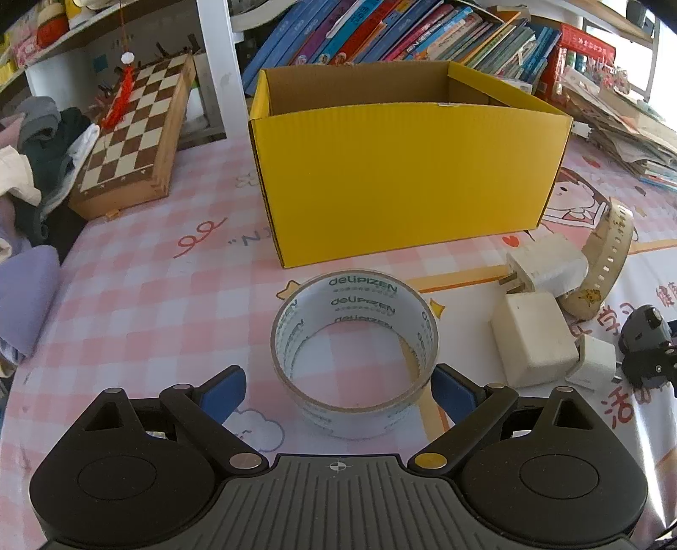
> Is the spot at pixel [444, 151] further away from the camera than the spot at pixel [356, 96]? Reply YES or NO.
NO
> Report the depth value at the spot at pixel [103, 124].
31.7 centimeters
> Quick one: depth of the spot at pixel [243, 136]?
42.7 centimeters
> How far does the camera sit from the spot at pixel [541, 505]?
3.9 centimeters
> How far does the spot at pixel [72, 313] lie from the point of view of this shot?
22.0 centimeters
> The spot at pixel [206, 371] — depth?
18.3 centimeters
